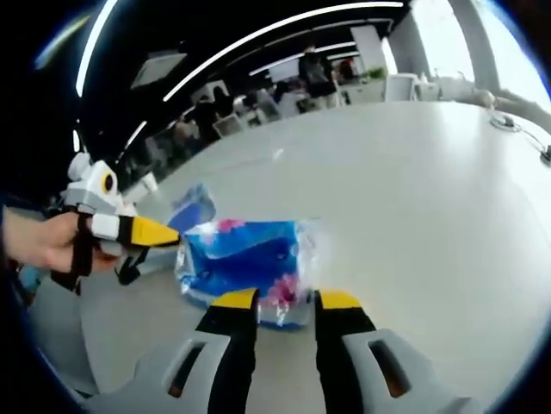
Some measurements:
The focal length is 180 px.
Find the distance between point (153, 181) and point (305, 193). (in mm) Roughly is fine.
792

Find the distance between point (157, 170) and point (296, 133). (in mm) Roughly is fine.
4708

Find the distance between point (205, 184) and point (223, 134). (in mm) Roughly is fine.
2598

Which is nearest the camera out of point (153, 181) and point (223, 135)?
point (153, 181)

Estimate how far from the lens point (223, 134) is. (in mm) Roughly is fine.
2628

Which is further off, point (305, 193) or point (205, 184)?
point (205, 184)

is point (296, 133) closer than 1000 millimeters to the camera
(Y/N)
Y

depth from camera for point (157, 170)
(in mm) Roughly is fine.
3774

